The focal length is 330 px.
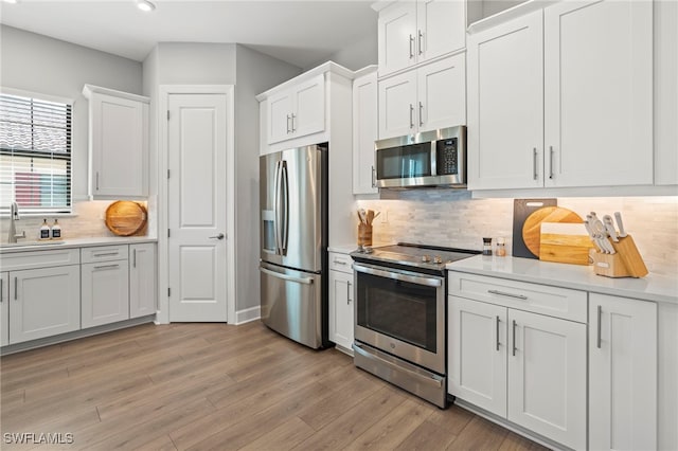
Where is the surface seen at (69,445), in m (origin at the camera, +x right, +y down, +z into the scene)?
(-1.46, 1.19, 1.80)

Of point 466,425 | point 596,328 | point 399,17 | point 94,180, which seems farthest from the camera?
point 94,180

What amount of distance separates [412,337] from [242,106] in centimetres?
302

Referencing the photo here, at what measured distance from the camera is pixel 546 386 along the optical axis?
68.0 inches

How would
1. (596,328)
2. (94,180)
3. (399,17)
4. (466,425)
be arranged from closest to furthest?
(596,328) → (466,425) → (399,17) → (94,180)

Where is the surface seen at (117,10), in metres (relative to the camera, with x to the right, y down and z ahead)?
(-2.02, -1.96, 3.02)

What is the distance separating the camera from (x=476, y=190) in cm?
225

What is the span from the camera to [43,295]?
305 cm

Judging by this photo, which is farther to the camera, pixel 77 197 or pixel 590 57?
pixel 77 197

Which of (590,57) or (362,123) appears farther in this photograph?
(362,123)

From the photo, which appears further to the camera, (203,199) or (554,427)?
(203,199)

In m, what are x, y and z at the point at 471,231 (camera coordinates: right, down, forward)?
(1.04, 0.05, 2.60)

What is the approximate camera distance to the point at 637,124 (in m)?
1.63

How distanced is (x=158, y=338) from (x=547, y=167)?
360 centimetres

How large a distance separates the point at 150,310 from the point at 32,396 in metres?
1.45

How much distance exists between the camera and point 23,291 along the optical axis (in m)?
2.96

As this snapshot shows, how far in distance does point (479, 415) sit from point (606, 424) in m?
0.67

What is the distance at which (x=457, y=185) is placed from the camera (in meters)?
2.38

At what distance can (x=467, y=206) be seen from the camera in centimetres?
263

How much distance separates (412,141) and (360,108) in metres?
0.77

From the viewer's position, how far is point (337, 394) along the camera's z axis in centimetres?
230

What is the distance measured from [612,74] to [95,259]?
4.33 m

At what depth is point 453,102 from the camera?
2330mm
